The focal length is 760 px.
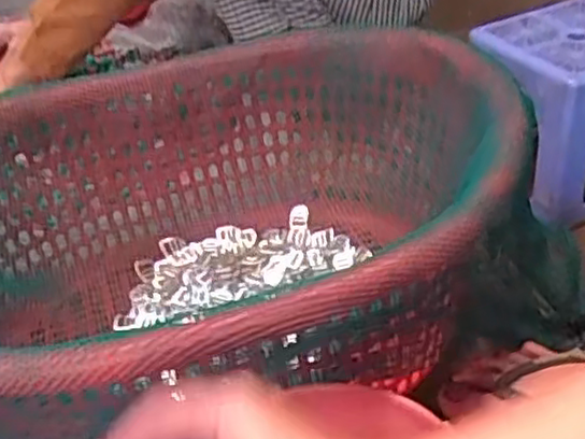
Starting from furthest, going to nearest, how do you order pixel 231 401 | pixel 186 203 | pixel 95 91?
pixel 186 203 > pixel 95 91 > pixel 231 401

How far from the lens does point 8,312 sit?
698 mm

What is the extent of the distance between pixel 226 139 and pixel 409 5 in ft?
1.371

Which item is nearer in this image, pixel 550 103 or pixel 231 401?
pixel 231 401

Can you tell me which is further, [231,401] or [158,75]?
[158,75]

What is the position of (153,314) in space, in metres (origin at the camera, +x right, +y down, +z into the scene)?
(-0.130, 0.090, 0.722)

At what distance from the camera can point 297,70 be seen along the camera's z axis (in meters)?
0.766

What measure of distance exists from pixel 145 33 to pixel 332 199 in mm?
581

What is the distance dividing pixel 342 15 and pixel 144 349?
728 millimetres

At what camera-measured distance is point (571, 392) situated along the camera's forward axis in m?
0.318

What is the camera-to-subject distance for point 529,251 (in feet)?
2.052

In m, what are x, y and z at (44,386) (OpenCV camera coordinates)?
(-0.139, 0.094, 0.435)

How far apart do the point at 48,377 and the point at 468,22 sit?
65.29 inches

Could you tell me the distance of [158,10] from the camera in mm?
1273

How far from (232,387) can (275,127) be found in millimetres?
483

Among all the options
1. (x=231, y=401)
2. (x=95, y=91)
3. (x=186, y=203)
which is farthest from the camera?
(x=186, y=203)

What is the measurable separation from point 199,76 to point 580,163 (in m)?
0.514

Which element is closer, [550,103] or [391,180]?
[391,180]

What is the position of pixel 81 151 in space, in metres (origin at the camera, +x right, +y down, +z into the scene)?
(-0.204, -0.065, 0.763)

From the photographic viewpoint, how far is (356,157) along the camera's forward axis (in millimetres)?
831

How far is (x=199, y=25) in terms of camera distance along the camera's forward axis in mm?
1255

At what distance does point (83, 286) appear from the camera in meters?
0.769

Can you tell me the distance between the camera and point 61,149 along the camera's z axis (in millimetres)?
754
